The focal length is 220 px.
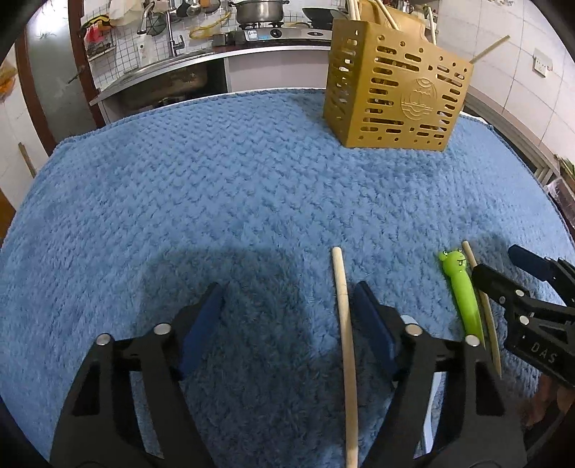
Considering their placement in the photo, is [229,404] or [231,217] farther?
[231,217]

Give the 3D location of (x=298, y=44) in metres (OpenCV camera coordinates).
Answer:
(0.050, -0.837, 0.749)

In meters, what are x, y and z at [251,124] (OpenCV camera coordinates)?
(-0.041, -0.120, 0.231)

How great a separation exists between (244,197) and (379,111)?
0.494ft

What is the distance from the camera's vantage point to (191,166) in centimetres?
18.5

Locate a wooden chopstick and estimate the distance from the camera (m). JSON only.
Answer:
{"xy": [344, 324], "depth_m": 0.106}

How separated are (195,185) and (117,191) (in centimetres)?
8.9

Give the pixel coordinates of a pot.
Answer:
(259, 11)

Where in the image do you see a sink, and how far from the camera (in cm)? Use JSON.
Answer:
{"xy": [168, 72], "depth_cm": 67.5}

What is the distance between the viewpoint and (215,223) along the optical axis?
14.7cm

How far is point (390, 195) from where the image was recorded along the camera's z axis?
16.7 cm

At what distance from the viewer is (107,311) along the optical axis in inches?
4.07

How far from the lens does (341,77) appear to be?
17.5 centimetres

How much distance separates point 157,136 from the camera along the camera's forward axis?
0.225m

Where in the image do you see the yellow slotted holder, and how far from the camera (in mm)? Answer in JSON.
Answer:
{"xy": [395, 94], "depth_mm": 161}

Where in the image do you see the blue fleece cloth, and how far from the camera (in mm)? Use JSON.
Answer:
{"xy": [215, 201], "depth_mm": 159}

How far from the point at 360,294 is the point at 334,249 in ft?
0.111

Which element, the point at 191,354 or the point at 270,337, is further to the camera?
the point at 270,337

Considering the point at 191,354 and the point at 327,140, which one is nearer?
the point at 191,354

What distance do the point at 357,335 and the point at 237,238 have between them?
93 millimetres

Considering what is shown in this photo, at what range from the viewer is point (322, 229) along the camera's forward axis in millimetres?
146

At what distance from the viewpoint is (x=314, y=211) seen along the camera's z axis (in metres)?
0.155
